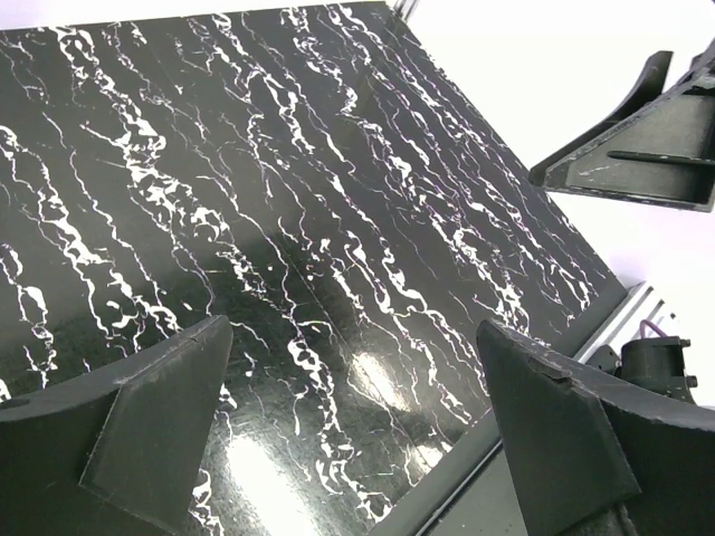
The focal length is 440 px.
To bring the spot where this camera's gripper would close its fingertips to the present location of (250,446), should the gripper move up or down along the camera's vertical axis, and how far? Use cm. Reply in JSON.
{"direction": "down", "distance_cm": 14.8}

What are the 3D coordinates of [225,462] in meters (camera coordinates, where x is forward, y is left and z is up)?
(0.403, 0.125, -0.178)

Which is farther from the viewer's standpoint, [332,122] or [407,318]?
[332,122]

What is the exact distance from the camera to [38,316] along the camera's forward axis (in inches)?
15.60

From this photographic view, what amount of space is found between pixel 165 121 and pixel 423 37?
57.0cm

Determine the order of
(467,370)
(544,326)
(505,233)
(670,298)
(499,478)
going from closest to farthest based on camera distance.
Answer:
(499,478) → (467,370) → (544,326) → (505,233) → (670,298)

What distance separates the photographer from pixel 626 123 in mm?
231

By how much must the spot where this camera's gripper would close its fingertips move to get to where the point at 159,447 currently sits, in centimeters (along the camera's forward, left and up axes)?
(-5.1, 4.3, -2.0)

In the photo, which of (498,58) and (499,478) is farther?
(498,58)

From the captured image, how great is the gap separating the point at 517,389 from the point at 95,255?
45.2cm

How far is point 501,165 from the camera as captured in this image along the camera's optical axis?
774mm

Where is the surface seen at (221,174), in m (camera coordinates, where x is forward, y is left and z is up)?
(0.541, 0.171, 0.121)

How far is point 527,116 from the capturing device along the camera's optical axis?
0.816 m

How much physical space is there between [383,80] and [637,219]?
1.669 feet

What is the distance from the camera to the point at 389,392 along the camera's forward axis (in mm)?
499

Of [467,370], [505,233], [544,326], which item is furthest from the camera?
[505,233]

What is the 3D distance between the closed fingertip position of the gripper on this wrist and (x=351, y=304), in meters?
0.381

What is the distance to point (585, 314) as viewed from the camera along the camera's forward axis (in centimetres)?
69.2

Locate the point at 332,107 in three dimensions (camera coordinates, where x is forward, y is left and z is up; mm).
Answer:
(673, 42, 255)

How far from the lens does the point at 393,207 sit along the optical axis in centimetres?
62.9

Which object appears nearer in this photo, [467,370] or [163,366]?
[163,366]

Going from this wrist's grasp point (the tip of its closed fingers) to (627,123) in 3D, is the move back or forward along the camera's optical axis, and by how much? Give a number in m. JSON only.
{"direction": "forward", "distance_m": 0.081}

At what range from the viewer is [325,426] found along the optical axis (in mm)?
454

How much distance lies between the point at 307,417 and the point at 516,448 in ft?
1.193

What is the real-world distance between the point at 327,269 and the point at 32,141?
352mm

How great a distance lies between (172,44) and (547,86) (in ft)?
2.040

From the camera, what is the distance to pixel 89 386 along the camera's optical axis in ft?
0.270
